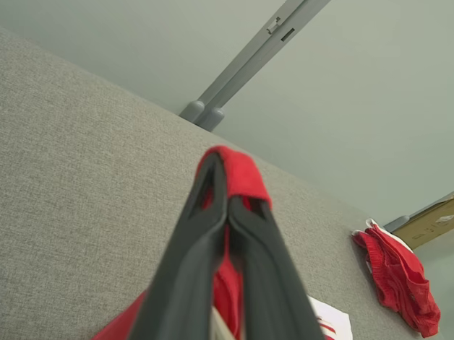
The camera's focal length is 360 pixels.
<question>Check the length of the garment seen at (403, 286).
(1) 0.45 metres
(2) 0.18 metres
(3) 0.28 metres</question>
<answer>2</answer>
